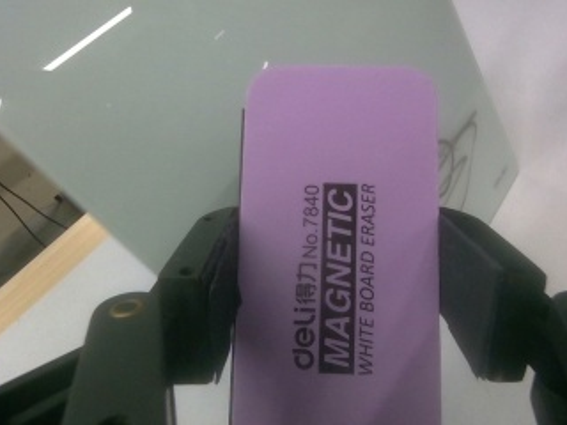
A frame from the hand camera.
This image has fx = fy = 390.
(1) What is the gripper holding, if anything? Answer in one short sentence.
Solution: The gripper is holding a purple magnetic whiteboard eraser.
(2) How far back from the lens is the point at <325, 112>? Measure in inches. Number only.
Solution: 3.5
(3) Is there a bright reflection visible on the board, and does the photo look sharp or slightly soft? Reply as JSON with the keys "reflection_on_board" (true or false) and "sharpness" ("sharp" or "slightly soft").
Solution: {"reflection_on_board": true, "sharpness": "slightly soft"}
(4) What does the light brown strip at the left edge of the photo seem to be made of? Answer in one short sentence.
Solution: It seems to be made of wood.
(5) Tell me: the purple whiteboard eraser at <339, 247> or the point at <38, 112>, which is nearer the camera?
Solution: purple whiteboard eraser at <339, 247>
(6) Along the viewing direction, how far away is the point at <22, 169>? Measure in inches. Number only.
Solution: 46.1
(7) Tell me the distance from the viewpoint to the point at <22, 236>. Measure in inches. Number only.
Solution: 48.6
